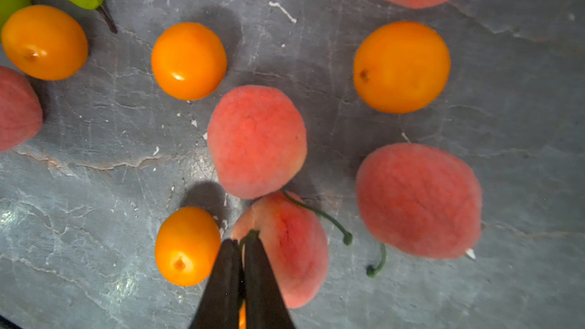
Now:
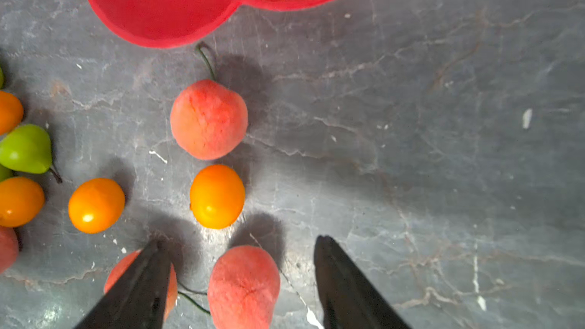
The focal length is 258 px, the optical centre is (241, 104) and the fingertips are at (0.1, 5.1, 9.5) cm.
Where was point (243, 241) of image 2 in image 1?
[390, 140]
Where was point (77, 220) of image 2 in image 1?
[164, 75]
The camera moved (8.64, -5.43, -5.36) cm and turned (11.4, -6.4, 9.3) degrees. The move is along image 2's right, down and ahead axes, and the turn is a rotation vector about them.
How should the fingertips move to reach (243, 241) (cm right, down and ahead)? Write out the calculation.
In image 1: (390, 140)
Lens distortion: small
Without the rotation = (390, 140) rotated by (-11.4, 6.4, -9.3) degrees = (448, 169)
Parallax in x = 448 - 243 = 205 px
Pixels from centre = 448 - 241 = 207 px
Depth = (focal length * move right - pixels from centre * move ahead) / parallax = (258 * 8.64 - 207 * (-5.36)) / 205 = (2229.12 - (-1109.52)) / 205 = 3338.64 / 205 = 16.3 cm
Right of the camera ~ 0.1 cm
Down from the camera ~ 8.1 cm
From the fingertips = (right, down, depth) - fingertips = (0.1, 8.1, 16.3) - (0.1, 5.1, 9.5) = (0.0, 3.0, 6.8) cm
Between the fingers? no
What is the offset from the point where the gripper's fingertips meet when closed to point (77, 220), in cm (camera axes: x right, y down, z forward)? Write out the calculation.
In image 1: (164, 75)
Lens distortion: small
Without the rotation = (164, 75) rotated by (-11.4, 6.4, -9.3) degrees = (195, 137)
Parallax in x = 195 - 77 = 118 px
Pixels from centre = 195 - 241 = -46 px
Depth = (focal length * move right - pixels from centre * move ahead) / parallax = (258 * 8.64 - (-46) * (-5.36)) / 118 = (2229.12 - 246.56) / 118 = 1982.56 / 118 = 16.8 cm
Right of the camera ~ -10.7 cm
Down from the camera ~ 7.0 cm
From the fingertips = (right, down, depth) - fingertips = (-10.7, 7.0, 16.8) - (0.1, 5.1, 9.5) = (-10.8, 1.9, 7.3) cm
Between the fingers? no
